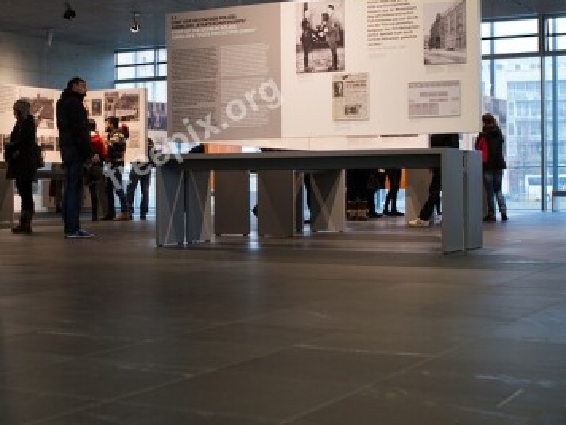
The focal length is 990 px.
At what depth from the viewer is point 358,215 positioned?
15.7 m

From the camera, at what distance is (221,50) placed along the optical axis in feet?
30.2

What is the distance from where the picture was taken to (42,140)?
18357 mm

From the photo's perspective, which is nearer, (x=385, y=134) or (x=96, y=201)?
(x=385, y=134)

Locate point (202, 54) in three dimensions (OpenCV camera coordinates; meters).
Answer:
(-0.76, -1.50, 9.32)

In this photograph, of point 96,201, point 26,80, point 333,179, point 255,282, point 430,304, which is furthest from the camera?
point 26,80

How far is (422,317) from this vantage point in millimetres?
4398

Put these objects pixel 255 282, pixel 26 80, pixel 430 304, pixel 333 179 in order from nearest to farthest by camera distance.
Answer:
pixel 430 304 < pixel 255 282 < pixel 333 179 < pixel 26 80

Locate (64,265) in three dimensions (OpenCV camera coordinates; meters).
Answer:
(-1.60, 0.38, 7.17)

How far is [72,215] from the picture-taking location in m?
10.5

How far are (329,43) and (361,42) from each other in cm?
29

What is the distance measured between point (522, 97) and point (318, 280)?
14472mm

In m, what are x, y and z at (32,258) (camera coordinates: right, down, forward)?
(-2.00, 0.37, 7.82)

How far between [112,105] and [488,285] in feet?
44.8

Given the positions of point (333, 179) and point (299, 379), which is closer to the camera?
point (299, 379)

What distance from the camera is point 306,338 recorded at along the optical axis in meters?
3.85

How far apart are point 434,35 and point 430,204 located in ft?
16.1

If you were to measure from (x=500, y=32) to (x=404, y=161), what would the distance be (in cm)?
1225

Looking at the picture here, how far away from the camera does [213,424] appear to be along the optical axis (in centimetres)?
248

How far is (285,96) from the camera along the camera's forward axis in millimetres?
8927

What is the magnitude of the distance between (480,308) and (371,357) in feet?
4.76

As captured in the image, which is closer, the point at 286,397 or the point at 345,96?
the point at 286,397

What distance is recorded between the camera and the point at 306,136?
8.90 meters
